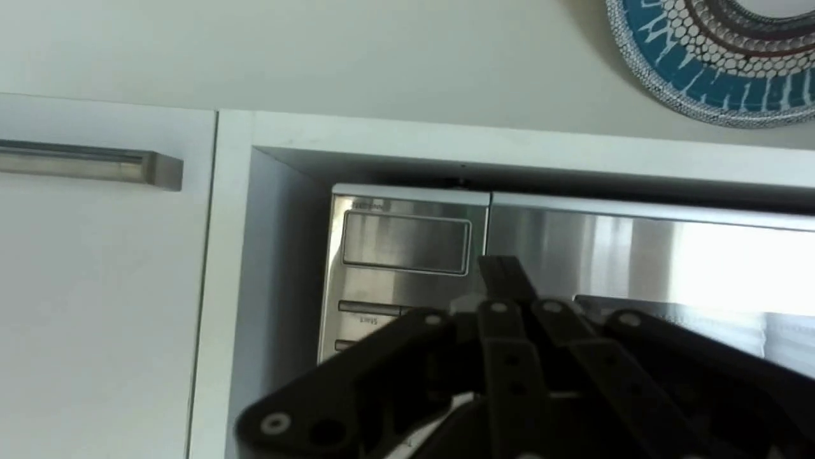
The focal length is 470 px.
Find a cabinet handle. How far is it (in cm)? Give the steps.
Location: (137, 166)
Edge pixels: (89, 179), (92, 147)
Size in pixels = √((92 - 89)² + (179 - 147)²) = 32 px
Physical size ≈ 1.5 cm
Depth = focal length × physical size / size in pixels = 470 × 1.5 / 32 = 22.0 cm
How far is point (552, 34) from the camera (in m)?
0.605
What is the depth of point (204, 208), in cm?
24.7
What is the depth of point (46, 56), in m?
0.622
